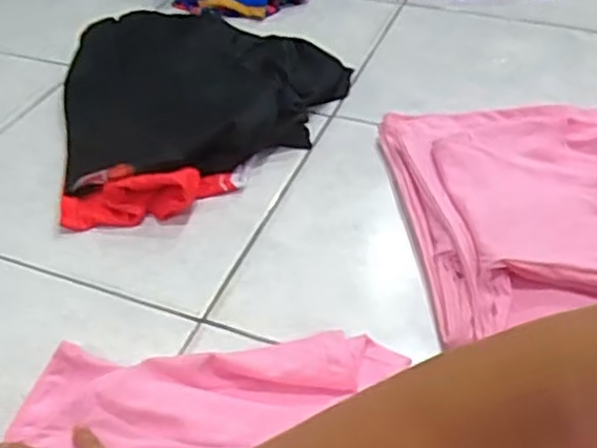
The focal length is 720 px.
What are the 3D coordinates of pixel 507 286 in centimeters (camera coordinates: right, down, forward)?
(18.3, 5.5, 66.5)

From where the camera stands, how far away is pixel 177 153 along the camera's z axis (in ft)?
2.696

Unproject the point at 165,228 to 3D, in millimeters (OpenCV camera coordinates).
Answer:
(-146, 5, 777)

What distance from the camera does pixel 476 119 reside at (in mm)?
874

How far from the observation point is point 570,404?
31.7 cm

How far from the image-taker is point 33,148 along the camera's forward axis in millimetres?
908

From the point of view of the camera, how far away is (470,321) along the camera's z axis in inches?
25.91

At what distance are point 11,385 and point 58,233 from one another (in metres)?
0.202

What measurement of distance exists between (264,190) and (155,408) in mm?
339

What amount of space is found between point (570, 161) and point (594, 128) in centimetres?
6.7

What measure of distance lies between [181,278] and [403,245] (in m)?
0.238

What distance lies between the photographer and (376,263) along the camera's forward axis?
2.492ft

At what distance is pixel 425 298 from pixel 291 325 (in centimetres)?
13.3

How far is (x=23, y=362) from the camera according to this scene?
638 millimetres

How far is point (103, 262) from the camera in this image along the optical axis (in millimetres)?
740

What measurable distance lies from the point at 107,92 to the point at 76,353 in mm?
447

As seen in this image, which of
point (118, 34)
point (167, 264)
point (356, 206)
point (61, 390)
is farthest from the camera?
point (118, 34)

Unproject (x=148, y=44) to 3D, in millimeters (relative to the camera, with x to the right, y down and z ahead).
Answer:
(-220, -263, 1029)

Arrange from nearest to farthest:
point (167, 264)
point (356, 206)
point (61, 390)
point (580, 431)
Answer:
point (580, 431)
point (61, 390)
point (167, 264)
point (356, 206)

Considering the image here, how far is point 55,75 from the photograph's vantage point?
41.68 inches

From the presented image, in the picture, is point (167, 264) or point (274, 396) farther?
point (167, 264)

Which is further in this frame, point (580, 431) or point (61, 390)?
point (61, 390)

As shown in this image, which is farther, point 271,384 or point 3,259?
point 3,259
